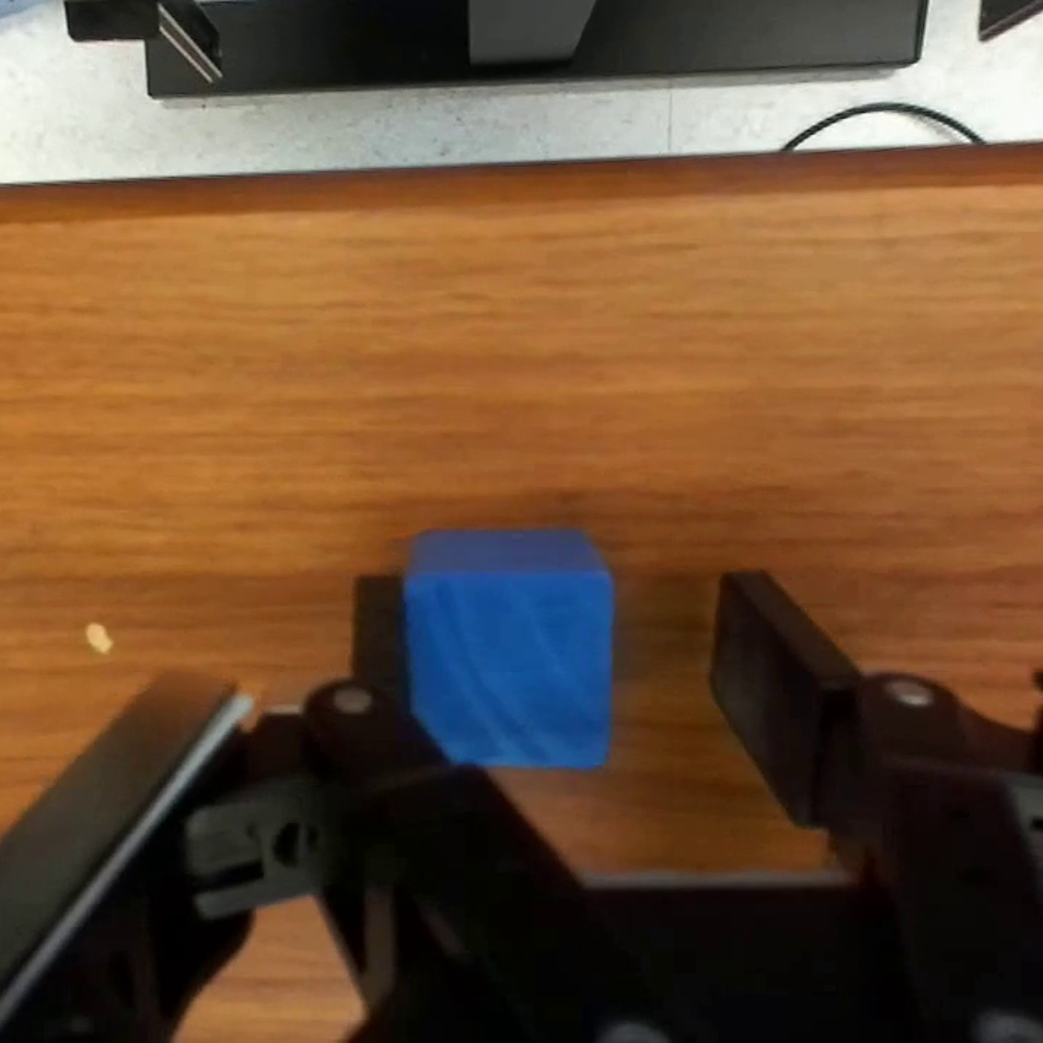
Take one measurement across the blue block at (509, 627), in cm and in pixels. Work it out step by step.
Actual span ≈ 3.7 cm
Edge pixels: (509, 530), (509, 765)
Span in pixels = 765 − 530 = 235 px
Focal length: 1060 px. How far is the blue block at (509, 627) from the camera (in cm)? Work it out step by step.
Depth = focal length × actual span ÷ span in pixels = 1060 × 3.7 ÷ 235 = 16.7 cm
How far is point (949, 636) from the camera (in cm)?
17.9
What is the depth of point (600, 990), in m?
0.073
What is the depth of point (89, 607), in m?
0.190
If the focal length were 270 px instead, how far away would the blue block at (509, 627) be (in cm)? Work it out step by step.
Depth = focal length × actual span ÷ span in pixels = 270 × 3.7 ÷ 235 = 4.3 cm
